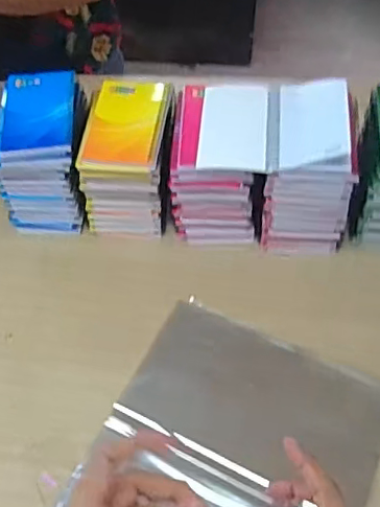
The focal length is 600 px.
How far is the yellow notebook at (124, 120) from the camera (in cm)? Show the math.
Endpoints: (77, 168), (170, 85)
Physical span ≈ 14.0 cm
Span in pixels = √((170 - 77)² + (168 - 85)²) = 125 px
Distance from the camera = focal length × physical span / span in pixels = 600 × 14.0 / 125 = 67.2 cm
